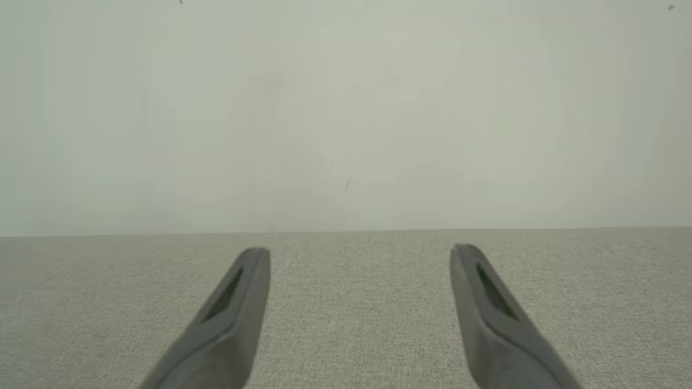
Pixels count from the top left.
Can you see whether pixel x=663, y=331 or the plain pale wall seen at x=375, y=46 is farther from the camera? the plain pale wall seen at x=375, y=46
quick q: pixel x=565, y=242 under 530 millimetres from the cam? yes
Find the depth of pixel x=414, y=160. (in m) 0.602 metres
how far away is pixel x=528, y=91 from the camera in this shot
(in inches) 21.6 inches
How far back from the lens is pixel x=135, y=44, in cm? 62.9 centimetres
